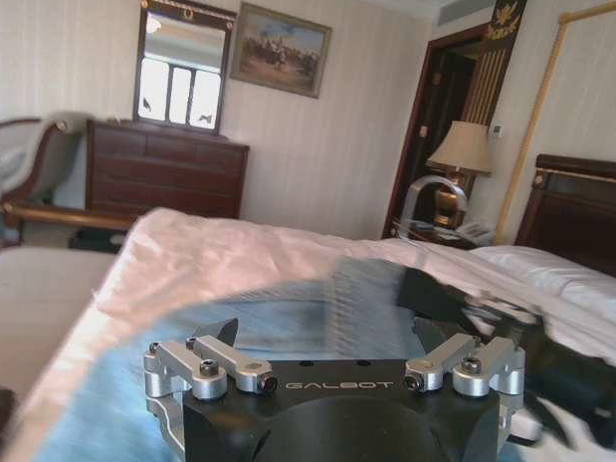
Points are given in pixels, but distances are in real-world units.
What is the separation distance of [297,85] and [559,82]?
2060mm

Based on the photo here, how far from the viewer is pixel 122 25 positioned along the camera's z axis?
3.076 m

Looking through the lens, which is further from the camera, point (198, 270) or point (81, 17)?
point (81, 17)

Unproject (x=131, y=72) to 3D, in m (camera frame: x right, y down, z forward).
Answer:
(-1.433, -1.291, 3.178)

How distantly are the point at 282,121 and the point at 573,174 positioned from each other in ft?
7.745

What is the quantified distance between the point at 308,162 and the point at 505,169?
176.7cm

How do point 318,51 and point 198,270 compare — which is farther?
point 318,51

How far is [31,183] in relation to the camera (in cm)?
255.6

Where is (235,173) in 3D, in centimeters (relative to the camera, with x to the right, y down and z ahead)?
(-58.2, -45.7, 314.5)

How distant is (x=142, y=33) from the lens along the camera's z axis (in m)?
3.096

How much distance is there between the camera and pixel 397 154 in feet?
13.124

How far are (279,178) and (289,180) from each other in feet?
0.325

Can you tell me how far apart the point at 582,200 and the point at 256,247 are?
5.681ft

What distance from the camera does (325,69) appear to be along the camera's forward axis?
141.17 inches

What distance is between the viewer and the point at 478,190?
285.4 cm

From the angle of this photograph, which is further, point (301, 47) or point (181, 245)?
point (301, 47)

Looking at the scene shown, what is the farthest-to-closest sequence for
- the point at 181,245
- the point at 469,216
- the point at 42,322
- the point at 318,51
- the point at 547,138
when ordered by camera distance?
the point at 318,51
the point at 469,216
the point at 547,138
the point at 181,245
the point at 42,322

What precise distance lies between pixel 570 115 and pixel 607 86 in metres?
0.218

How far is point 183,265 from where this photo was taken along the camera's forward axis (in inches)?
44.33

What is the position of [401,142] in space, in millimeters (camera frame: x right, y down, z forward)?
(943, -888, 3973)

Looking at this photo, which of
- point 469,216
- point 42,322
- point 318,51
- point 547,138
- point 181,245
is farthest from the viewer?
point 318,51

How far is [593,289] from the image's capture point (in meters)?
1.566

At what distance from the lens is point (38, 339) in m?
0.959
